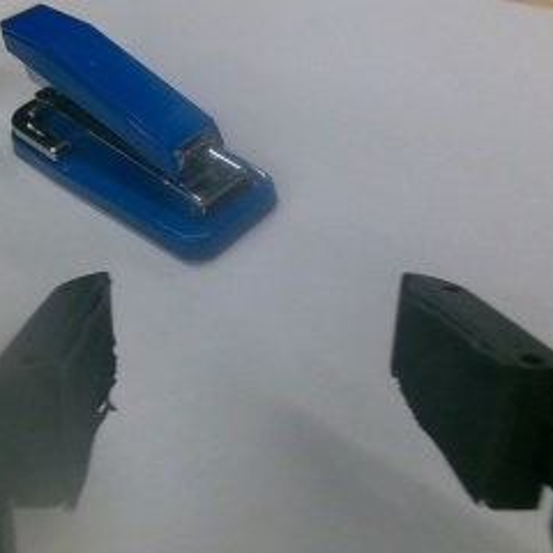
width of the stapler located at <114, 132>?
approx. 6.0 centimetres

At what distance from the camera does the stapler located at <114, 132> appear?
approx. 20.1 centimetres

